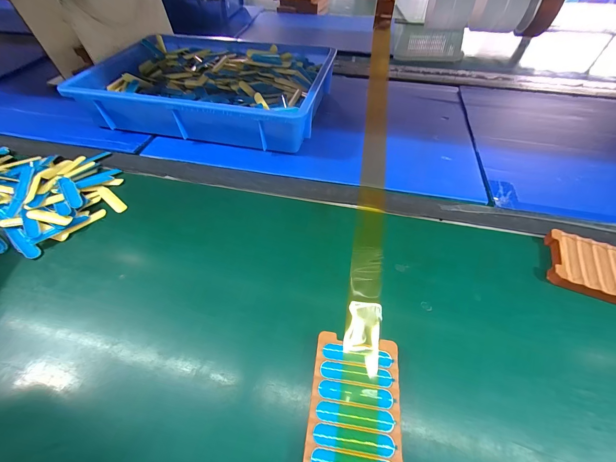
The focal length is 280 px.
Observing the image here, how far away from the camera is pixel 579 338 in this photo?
0.275 metres

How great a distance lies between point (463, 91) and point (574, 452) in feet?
2.093

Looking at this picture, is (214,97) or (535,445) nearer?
(535,445)

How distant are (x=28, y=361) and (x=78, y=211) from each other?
0.193 meters

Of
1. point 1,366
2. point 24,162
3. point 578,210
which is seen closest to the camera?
point 1,366

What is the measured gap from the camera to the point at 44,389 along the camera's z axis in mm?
254

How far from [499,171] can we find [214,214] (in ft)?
1.459

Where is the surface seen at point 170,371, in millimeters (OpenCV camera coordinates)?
(-131, 133, 262)

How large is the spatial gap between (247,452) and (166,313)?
0.160m

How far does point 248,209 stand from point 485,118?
491mm

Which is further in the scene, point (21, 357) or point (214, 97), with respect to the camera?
point (214, 97)

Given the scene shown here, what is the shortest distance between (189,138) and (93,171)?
157 mm

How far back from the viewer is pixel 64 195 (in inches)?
15.30

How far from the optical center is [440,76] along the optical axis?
66.8cm

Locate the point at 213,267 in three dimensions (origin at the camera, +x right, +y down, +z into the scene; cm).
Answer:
(-11.6, 4.5, 33.9)

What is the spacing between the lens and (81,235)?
0.367 metres

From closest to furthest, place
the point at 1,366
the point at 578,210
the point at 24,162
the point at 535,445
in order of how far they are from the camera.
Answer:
the point at 535,445 < the point at 1,366 < the point at 578,210 < the point at 24,162

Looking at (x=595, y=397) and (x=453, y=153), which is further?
(x=453, y=153)

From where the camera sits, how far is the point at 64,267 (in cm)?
33.4

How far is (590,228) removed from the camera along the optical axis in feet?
1.185

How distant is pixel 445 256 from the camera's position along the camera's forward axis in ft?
1.118

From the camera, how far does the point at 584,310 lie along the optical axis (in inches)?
11.42

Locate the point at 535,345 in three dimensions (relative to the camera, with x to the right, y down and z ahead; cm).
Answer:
(22.6, 11.3, 27.4)
